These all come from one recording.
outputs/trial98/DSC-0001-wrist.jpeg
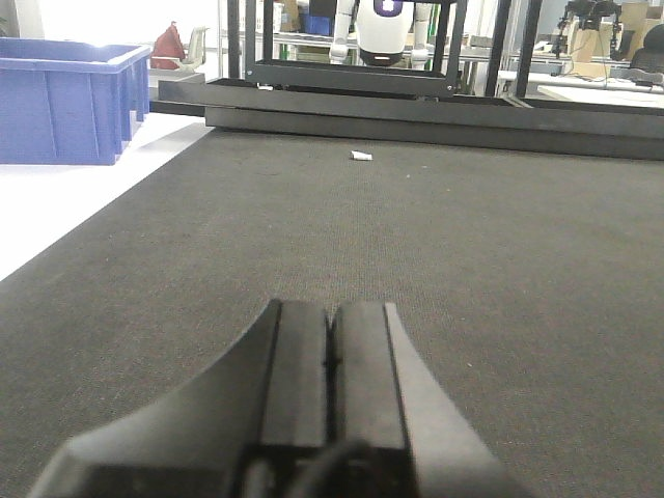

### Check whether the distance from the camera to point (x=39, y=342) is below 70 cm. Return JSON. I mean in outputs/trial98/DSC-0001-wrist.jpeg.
{"value": true}

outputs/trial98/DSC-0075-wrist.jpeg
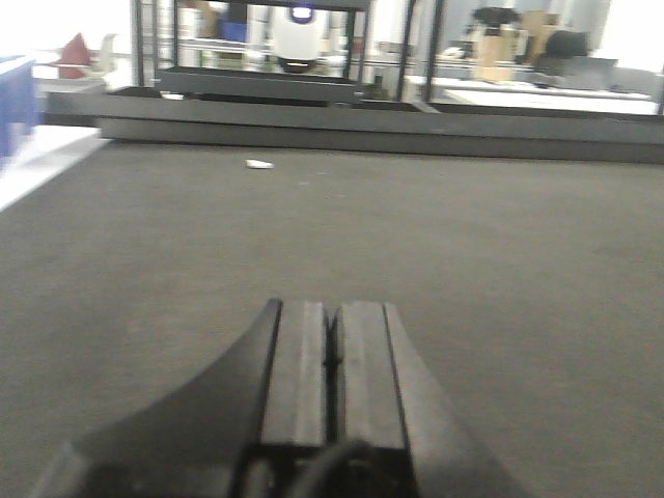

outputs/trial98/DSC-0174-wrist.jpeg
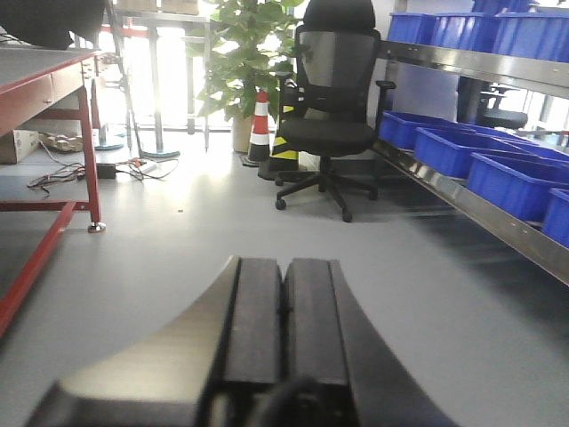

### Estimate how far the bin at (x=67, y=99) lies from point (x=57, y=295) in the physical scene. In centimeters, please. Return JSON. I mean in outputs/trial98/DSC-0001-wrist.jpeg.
{"value_cm": 51.5}

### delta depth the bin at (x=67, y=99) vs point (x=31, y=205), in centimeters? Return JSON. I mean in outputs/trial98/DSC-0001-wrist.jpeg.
{"value_cm": 12.2}

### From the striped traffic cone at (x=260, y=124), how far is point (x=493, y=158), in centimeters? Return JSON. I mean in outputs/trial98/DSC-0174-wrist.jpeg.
{"value_cm": 160.3}

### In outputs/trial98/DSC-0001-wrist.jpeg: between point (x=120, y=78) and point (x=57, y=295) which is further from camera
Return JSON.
{"value": "point (x=120, y=78)"}

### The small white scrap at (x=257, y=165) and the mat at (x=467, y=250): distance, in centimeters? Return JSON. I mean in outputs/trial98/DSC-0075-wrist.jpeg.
{"value_cm": 39.0}

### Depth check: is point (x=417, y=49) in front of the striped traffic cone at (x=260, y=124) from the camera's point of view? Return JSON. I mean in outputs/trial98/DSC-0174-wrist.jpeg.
{"value": true}

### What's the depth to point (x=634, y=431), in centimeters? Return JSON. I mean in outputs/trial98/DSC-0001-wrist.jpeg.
{"value_cm": 29.8}

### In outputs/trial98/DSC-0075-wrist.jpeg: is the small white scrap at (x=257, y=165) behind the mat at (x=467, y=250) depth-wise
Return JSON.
{"value": true}

